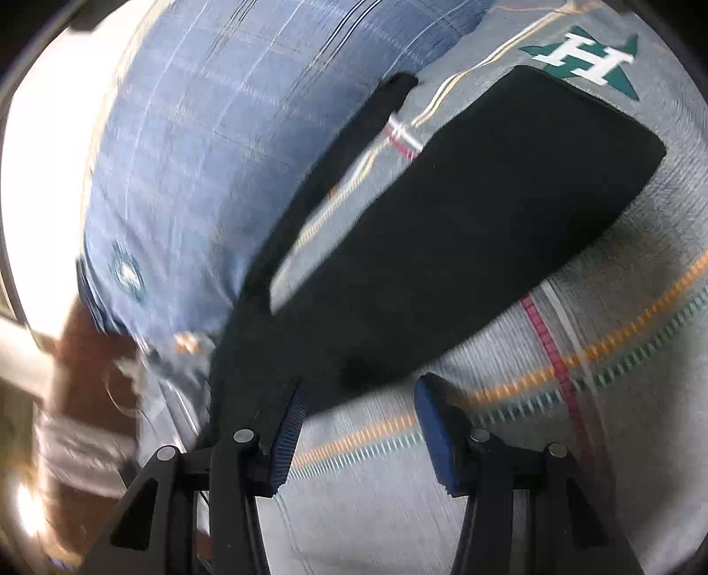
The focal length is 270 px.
proximity winner the surface at (151, 317) vs the surface at (566, 287): the surface at (566, 287)
the surface at (349, 309) depth estimate: 16.2 centimetres
distance camera to the surface at (424, 169): 13.8 centimetres
proximity winner the surface at (165, 176) vs the surface at (587, 307): the surface at (587, 307)
